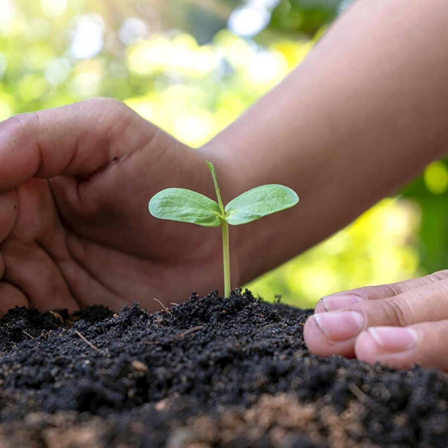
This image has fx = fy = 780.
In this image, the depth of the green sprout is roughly 27.5cm.
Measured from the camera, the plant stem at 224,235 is 27.8cm away.
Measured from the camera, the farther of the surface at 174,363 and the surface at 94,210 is the surface at 94,210.
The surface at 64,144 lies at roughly 32.7cm from the camera.
